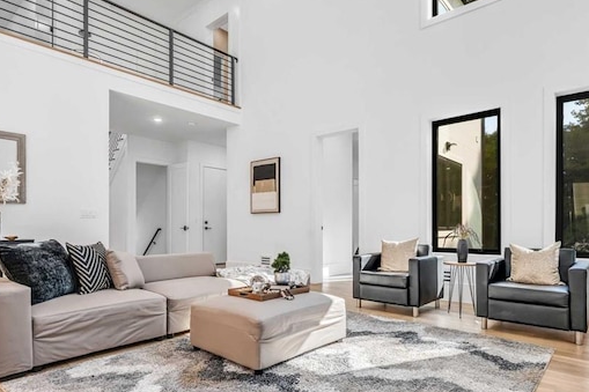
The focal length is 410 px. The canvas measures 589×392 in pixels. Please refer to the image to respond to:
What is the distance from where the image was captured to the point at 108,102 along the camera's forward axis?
5675 millimetres

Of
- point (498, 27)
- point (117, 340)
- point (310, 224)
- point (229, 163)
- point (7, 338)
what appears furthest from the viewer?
point (229, 163)

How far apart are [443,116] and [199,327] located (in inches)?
148

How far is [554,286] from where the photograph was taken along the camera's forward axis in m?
3.45

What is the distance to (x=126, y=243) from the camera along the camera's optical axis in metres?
8.61

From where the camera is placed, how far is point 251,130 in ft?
24.2

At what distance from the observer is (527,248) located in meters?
4.17

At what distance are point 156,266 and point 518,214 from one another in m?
3.79

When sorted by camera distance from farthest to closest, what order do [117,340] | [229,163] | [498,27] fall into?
[229,163], [498,27], [117,340]

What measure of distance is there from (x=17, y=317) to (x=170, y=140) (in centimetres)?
690

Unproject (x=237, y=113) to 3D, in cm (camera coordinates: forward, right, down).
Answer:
(754, -104, -151)

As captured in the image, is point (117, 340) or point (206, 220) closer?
point (117, 340)

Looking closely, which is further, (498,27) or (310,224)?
(310,224)

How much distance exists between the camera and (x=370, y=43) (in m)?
5.70

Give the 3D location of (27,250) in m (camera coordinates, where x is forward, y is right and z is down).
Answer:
(3.06, -1.97, 0.40)

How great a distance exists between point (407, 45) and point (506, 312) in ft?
11.5

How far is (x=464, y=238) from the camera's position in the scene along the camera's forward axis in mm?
4722

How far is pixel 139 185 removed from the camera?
988 centimetres

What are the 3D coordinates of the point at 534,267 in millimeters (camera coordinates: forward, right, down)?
(3595, 2126, 636)

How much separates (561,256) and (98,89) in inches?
228

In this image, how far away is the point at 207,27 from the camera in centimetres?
852

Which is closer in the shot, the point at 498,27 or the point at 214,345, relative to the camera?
the point at 214,345

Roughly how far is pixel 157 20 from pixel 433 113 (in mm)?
7425
